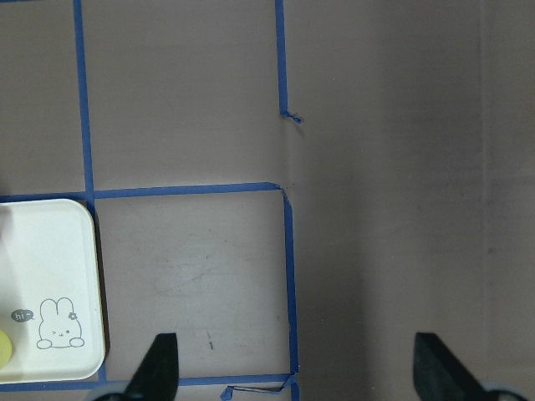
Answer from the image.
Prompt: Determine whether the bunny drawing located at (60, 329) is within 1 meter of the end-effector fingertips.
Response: Yes.

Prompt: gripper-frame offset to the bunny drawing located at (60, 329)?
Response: Left: 27.4 cm, then down: 13.6 cm, then forward: 30.3 cm.

